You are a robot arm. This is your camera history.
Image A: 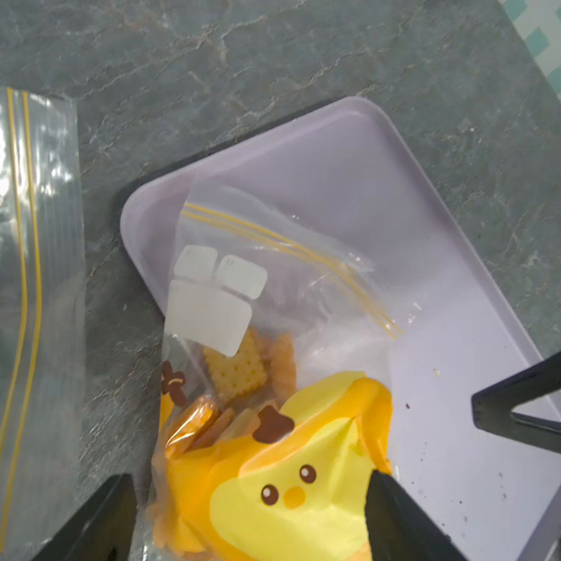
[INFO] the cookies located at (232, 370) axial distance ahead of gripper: 8.9 centimeters
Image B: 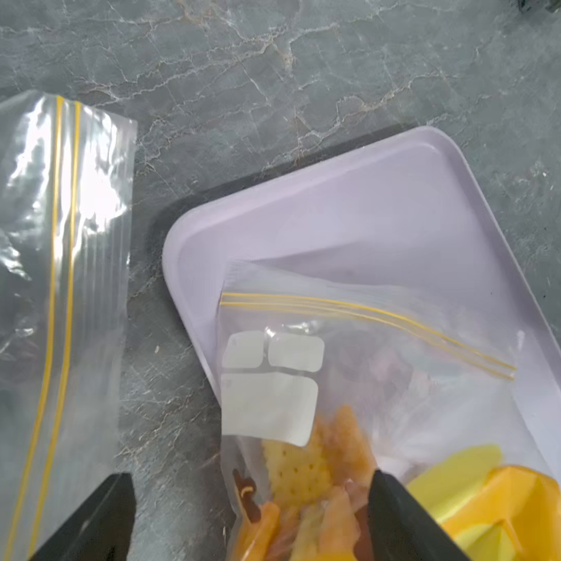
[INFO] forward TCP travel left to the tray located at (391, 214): 20.3 centimeters
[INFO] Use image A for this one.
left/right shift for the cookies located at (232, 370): left 0.8 centimeters
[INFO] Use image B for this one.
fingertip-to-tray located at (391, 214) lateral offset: right 11.0 centimeters
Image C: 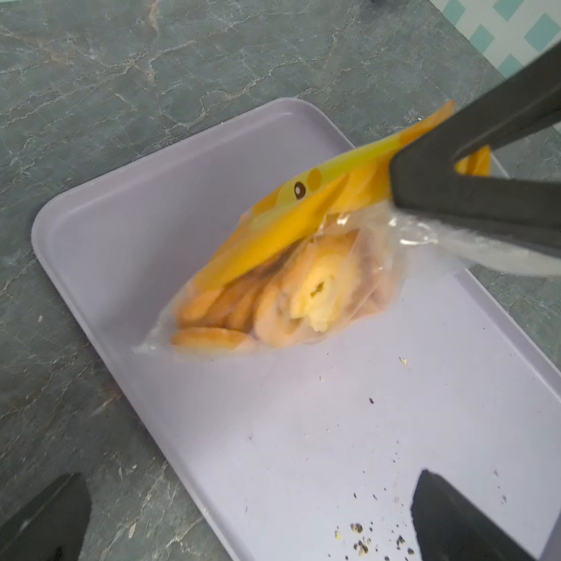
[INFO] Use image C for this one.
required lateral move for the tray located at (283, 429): right
